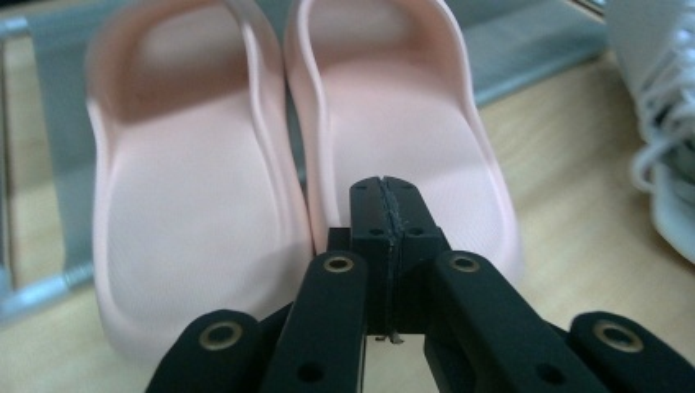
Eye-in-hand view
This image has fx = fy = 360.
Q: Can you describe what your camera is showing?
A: A pair of pale pink slippers sits behind my black gripper, with part of a white lace-up shoe off to the right.
Q: Given pixel 30,144 and pixel 546,290, return the one closer to the camera. Answer in JSON.
A: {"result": "pixel 546,290"}
Q: What's the length of the vector from the smooth pale-pink slippers at pixel 246,164 to pixel 213,264, in inches? Roughly is fine. Answer in JSON.
A: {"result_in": 2}
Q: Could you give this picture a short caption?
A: Robot gripper over pink slippers
Q: So how far away from us is the smooth pale-pink slippers at pixel 246,164 in this picture, in inches? Roughly is fine. Answer in JSON.
A: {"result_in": 7}
Q: Which of pixel 49,20 or pixel 274,185 is the shorter distance from the camera? Answer in JSON.
A: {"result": "pixel 274,185"}
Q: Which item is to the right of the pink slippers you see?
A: A white lace-up shoe
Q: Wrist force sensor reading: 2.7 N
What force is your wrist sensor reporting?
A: My wrist sensor is reporting 2.7 N.
